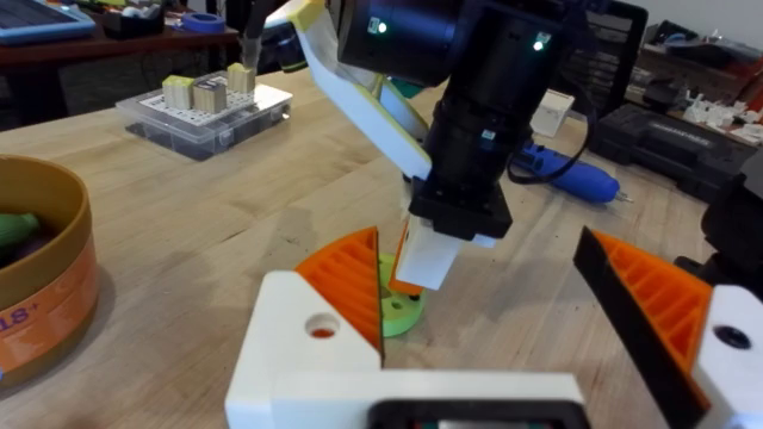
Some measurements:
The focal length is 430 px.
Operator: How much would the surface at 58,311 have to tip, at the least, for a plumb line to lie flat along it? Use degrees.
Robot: 6
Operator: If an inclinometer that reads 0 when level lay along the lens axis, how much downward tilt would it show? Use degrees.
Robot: 34
